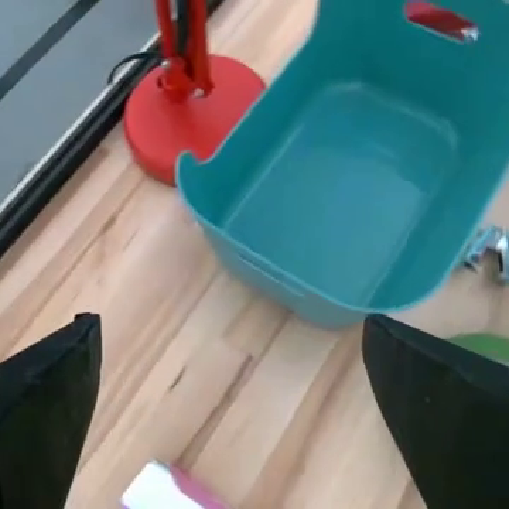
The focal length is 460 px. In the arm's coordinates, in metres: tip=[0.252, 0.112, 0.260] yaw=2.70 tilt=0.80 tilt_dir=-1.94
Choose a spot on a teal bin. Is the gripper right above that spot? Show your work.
Teal bin: pixel (338, 195)
Spot straight below the gripper: (239, 434)
Error right in the image ≈ 0.099 m
Error up in the image ≈ 0.200 m
Image right, in the arm's axes = (cos(yaw), sin(yaw)) = (cos(2.70), sin(2.70)) = (-0.904, 0.427)
Image up, in the arm's axes = (-sin(yaw), cos(yaw)) = (-0.427, -0.904)
Move = error right × image right + error up × image up = 0.099 × (-0.904, 0.427) + 0.200 × (-0.427, -0.904) = (-0.175, -0.139) m
Target = tip + move = (0.252, 0.112) + (-0.175, -0.139) = (0.077, -0.027) m
Length of the move = √((-0.175)² + (-0.139)²) = 0.223 m
Lined up (within 0.02 m)? 0.223 ≥ 0.02, so no
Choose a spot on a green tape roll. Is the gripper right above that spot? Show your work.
Green tape roll: pixel (495, 347)
Spot straight below the gripper: (239, 434)
Error right in the image ≈ 0.192 m
Error up in the image ≈ 0.055 m
Image right, in the arm's axes = (cos(yaw), sin(yaw)) = (cos(2.70), sin(2.70)) = (-0.904, 0.427)
Image up, in the arm's axes = (-sin(yaw), cos(yaw)) = (-0.427, -0.904)
Move = error right × image right + error up × image up = 0.192 × (-0.904, 0.427) + 0.055 × (-0.427, -0.904) = (-0.197, 0.032) m
Target = tip + move = (0.252, 0.112) + (-0.197, 0.032) = (0.055, 0.144) m
Length of the move = √((-0.197)² + 0.032²) = 0.200 m
Lined up (within 0.02 m)? 0.200 ≥ 0.02, so no
